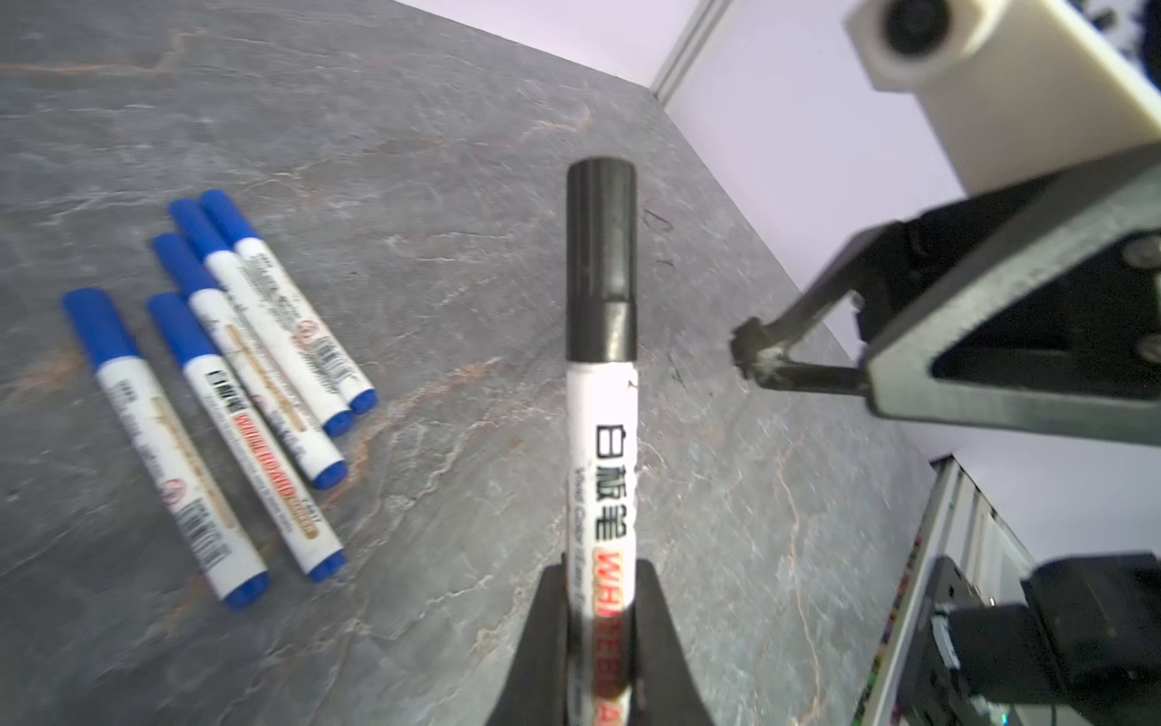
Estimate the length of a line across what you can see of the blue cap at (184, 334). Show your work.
True span ≈ 3.3 cm
Edges: (161, 294), (198, 356)
Apparent span = √((198 - 161)² + (356 - 294)²) = 72 px
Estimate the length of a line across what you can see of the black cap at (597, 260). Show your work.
True span ≈ 1.1 cm
Edges: (567, 260), (635, 260)
Apparent span = 635 - 567 = 68 px
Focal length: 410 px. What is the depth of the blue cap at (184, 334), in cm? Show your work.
Depth = focal length × true span / apparent span = 410 × 3.3 / 72 = 18.8 cm
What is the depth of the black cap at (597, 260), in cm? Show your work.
Depth = focal length × true span / apparent span = 410 × 1.1 / 68 = 6.6 cm
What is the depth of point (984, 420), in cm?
9.7
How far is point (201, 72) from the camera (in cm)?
26.0
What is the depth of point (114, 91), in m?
0.225
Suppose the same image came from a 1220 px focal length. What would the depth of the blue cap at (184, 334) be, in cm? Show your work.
Depth = focal length × true span / apparent span = 1220 × 3.3 / 72 = 55.9 cm
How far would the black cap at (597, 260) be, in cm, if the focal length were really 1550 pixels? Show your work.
Depth = focal length × true span / apparent span = 1550 × 1.1 / 68 = 25.1 cm
